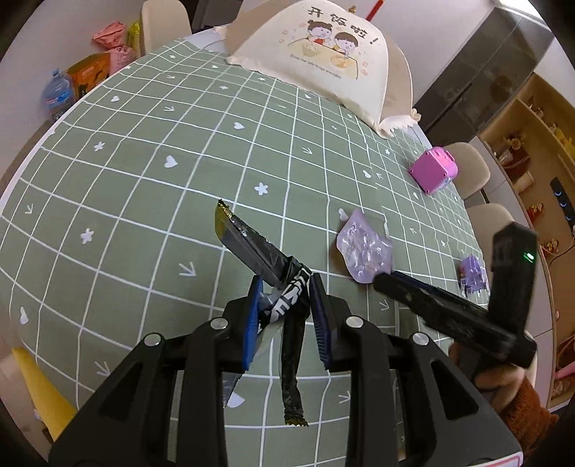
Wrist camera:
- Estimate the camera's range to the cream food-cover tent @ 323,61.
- 37.1 cm
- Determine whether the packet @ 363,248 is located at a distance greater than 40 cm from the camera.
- no
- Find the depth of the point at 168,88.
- 25.1 cm
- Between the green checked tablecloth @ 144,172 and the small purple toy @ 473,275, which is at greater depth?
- the small purple toy
